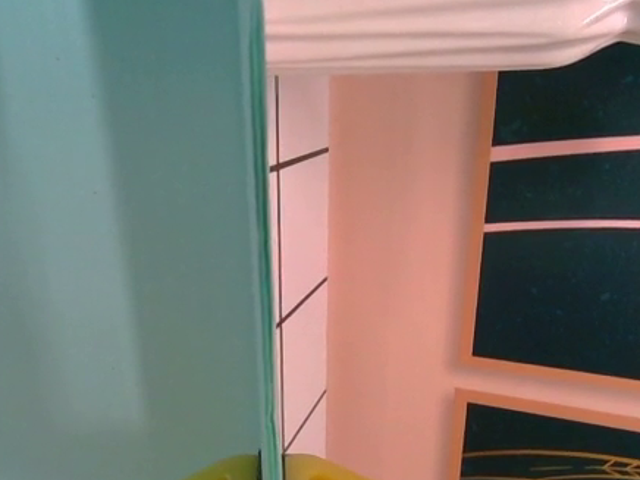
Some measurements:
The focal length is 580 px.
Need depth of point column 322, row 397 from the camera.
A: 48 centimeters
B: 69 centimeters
A: 48 centimeters
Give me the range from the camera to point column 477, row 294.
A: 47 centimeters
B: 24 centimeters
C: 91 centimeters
A: 47 centimeters
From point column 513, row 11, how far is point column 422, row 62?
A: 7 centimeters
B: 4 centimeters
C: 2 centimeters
B: 4 centimeters
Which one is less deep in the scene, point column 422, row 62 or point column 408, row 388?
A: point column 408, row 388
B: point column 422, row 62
B: point column 422, row 62
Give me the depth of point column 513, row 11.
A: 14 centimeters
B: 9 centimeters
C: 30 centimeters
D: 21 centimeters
D: 21 centimeters
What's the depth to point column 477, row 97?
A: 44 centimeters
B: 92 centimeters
A: 44 centimeters
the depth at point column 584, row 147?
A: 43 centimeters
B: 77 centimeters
A: 43 centimeters
